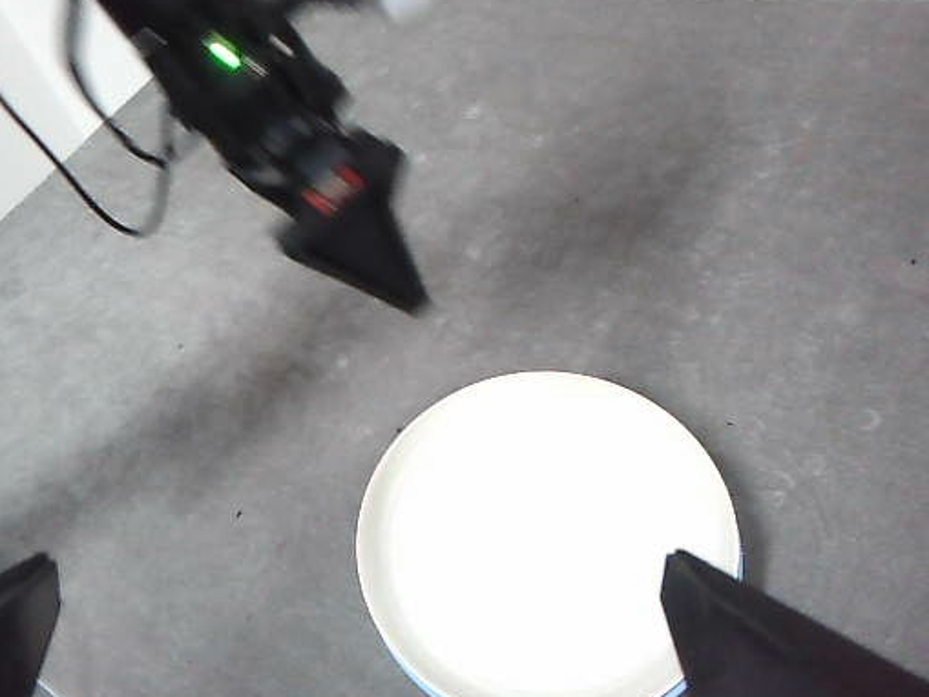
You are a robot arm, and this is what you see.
How big is the gap between the gripper tips and the white plate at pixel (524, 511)? Give it in centimeters.
=> 38 cm
